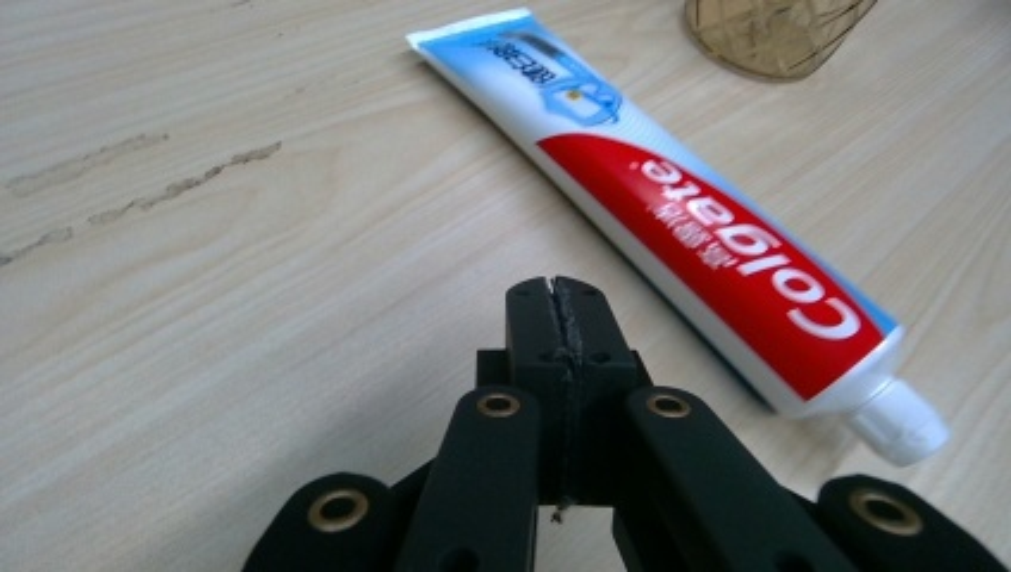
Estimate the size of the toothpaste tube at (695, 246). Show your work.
Actual size ≈ 20.8 cm
Opposite edges: (439, 30), (934, 449)
Size in the image = √((934 - 439)² + (449 - 30)²) = 649 px
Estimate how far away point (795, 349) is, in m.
0.131
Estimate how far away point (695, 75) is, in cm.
22.8
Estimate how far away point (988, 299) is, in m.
0.186
